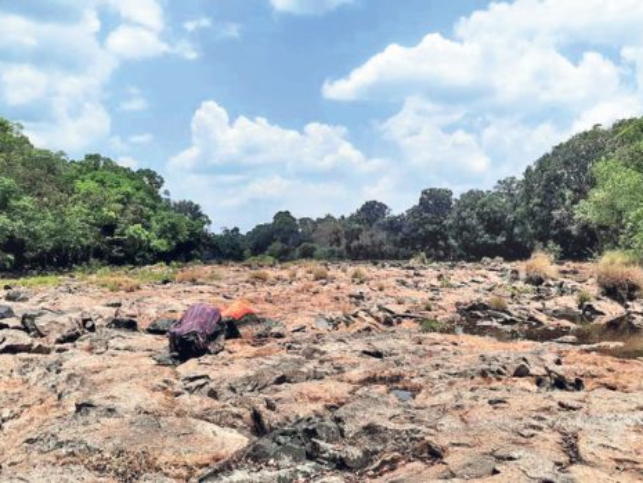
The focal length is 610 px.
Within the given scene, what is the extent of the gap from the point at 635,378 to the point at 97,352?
1137 cm

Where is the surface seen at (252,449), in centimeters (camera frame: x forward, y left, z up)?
(772, 87, -261)

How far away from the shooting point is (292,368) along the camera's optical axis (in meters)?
12.0

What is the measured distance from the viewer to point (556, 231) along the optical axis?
2346 inches

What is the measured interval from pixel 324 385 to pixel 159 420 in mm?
2956

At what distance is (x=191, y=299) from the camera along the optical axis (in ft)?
75.9

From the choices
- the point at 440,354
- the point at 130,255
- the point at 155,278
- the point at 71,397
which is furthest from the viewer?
the point at 130,255

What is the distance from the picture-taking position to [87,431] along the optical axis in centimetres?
864

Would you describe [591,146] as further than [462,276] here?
Yes

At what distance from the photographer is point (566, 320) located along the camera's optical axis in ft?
65.9

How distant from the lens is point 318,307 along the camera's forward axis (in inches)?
852

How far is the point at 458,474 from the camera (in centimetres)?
655

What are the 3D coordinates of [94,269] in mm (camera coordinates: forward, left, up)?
(42150, 15412, -1886)

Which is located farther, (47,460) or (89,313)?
(89,313)

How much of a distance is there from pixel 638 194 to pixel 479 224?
1301 inches

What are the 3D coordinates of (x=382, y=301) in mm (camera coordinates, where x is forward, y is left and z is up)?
(23440, -2353, -2296)

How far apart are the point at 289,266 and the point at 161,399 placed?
32226 millimetres

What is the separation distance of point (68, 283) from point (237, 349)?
18.4 metres

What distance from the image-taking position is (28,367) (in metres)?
13.2

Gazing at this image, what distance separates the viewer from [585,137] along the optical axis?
61190 mm

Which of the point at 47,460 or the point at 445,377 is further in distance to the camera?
the point at 445,377

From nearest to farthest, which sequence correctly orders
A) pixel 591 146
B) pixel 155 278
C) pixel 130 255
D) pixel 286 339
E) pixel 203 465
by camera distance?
pixel 203 465 < pixel 286 339 < pixel 155 278 < pixel 130 255 < pixel 591 146

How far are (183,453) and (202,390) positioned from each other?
3003 millimetres
